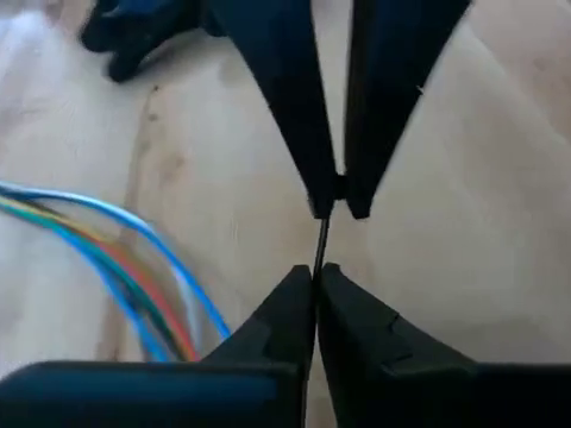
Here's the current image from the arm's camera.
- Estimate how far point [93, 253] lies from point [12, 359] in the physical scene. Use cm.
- 4.6 cm.
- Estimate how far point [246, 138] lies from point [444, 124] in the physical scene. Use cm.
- 8.8 cm.
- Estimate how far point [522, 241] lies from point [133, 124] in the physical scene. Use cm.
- 18.6 cm.
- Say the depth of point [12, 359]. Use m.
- 0.133 m.
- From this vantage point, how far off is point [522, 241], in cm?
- 12.8 cm.
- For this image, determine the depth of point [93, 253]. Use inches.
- 6.0 in.
